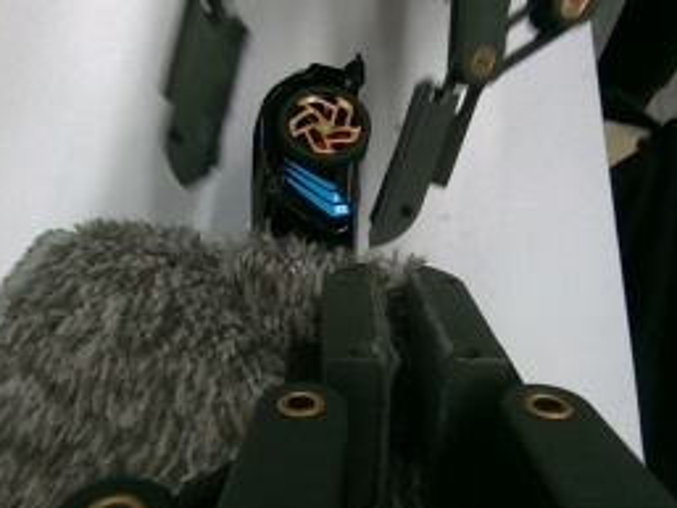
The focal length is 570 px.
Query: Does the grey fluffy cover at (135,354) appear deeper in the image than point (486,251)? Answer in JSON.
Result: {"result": false}
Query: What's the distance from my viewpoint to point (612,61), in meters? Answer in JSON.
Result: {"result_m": 0.46}
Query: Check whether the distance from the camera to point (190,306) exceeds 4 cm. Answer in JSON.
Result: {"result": true}
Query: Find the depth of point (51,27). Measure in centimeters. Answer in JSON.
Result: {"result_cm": 21}
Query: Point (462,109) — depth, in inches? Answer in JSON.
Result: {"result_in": 5}
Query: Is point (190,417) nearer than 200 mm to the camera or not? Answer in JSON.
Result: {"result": true}
